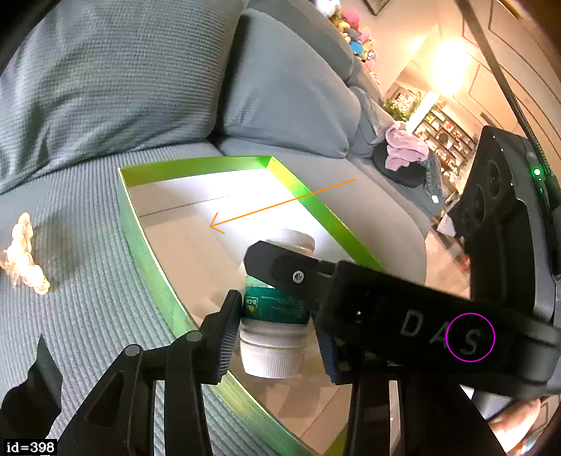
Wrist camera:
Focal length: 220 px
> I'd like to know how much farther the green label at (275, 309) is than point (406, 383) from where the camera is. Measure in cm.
4.8
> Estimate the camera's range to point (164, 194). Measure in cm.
20.1
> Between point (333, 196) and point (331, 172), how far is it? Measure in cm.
16.7
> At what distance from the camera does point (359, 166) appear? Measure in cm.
92.0
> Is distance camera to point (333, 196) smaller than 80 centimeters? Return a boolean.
True
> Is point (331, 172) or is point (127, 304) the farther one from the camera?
point (331, 172)
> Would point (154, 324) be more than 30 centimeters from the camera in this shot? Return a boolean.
False
